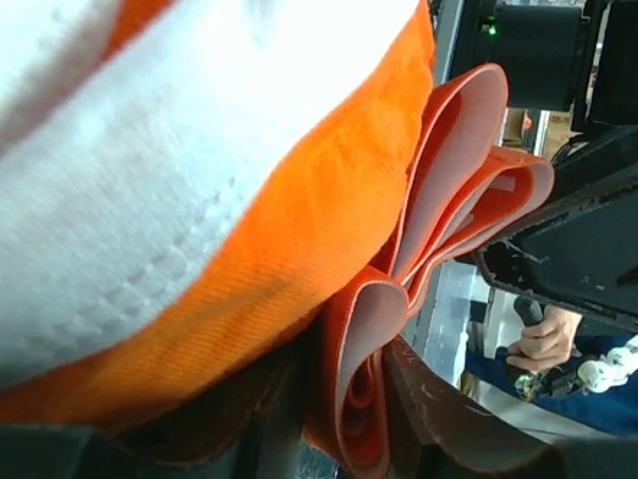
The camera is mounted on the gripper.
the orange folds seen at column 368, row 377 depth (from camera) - 12.2 cm
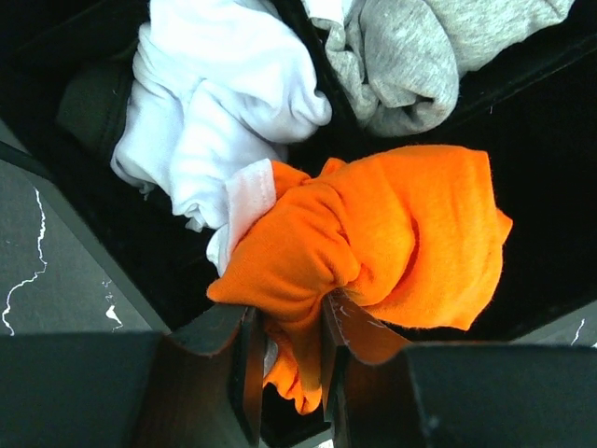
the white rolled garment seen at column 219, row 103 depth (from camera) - 12.5 cm
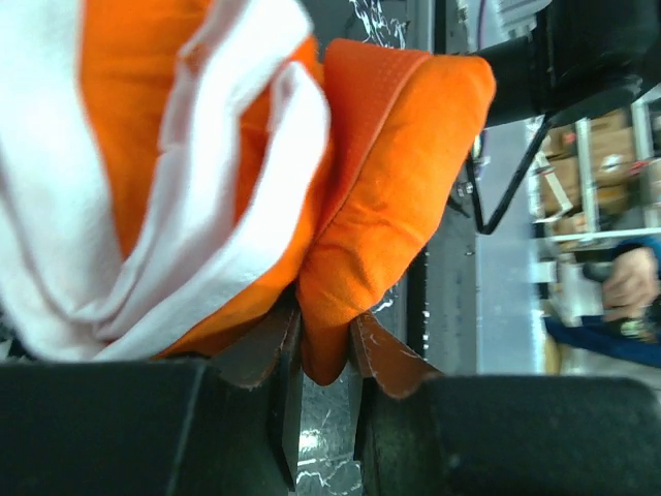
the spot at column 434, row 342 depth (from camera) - 27.7 cm
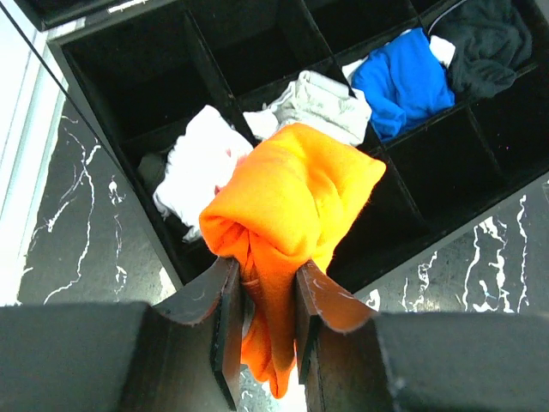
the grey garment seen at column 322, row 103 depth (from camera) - 24.1 cm
